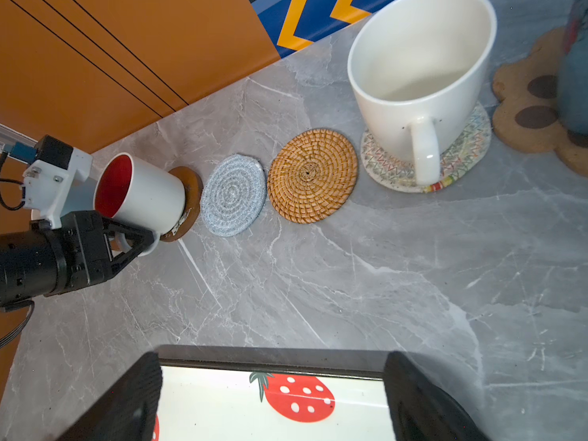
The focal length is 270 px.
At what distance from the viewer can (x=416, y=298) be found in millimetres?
227

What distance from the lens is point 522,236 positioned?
0.21m

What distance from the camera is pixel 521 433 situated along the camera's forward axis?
7.15 inches

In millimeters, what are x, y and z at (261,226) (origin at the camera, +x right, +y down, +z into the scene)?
(-40, 7, 315)

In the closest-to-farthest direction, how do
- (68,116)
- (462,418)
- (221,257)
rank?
(462,418), (221,257), (68,116)

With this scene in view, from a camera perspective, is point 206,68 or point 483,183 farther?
point 206,68

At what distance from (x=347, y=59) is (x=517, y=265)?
0.27 meters

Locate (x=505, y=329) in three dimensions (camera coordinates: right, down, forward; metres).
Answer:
(0.147, 0.071, 0.199)

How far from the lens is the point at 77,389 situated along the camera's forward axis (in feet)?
1.22

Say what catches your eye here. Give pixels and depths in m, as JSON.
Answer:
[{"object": "red-lined mug", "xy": [145, 198], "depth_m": 0.308}, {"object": "grey woven coaster", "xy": [232, 194], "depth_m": 0.340}, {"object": "brown disc coaster", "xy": [193, 198], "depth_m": 0.362}]

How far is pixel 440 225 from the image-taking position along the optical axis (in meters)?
0.23

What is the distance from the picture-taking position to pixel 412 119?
17.0 centimetres

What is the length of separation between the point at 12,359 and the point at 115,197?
1.407ft

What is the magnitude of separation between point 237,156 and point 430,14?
0.25 m

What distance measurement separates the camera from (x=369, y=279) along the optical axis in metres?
0.25

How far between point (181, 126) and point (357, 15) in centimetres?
31.6

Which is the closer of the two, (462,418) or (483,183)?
(462,418)

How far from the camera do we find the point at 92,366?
371 millimetres
